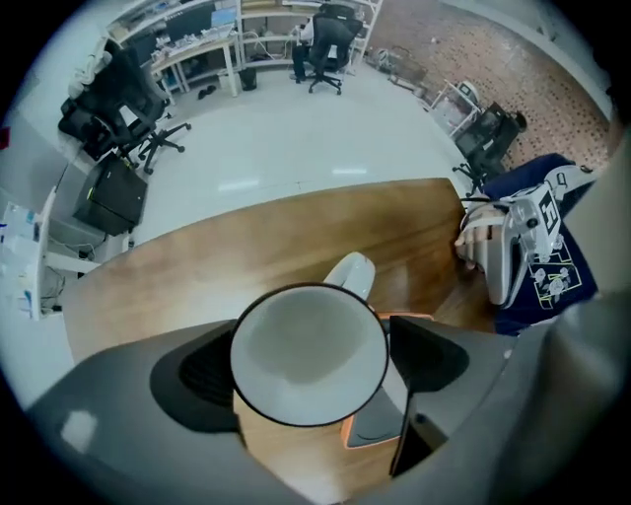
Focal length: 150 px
Which is nearer to us in this shot, the surface at <257, 279> or the surface at <430, 273>?

the surface at <257, 279>

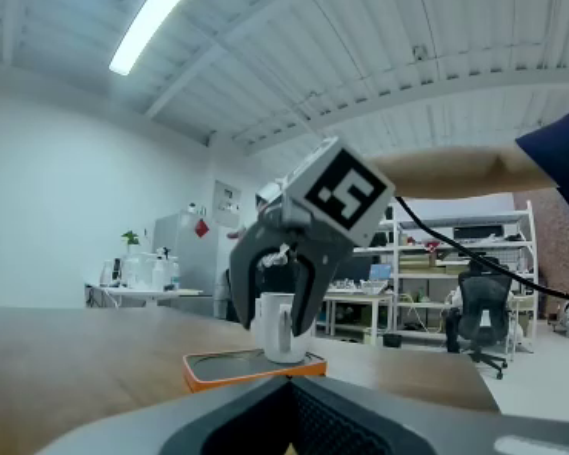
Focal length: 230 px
Which is nearer to us in this shot, the white cup at <276, 328> or the surface at <294, 60>?

the white cup at <276, 328>

